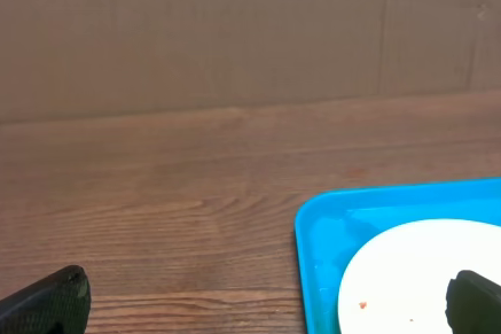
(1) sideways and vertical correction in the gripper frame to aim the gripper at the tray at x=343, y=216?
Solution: 7.0 cm right and 13.7 cm down
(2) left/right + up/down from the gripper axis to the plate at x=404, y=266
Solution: 10.6 cm right and 13.6 cm down
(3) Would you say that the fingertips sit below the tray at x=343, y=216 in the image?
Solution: Yes
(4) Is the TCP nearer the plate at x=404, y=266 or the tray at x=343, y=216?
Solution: The plate
